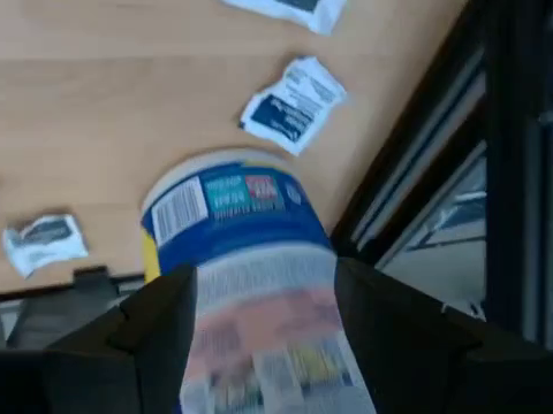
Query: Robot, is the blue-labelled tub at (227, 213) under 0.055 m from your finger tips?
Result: nope
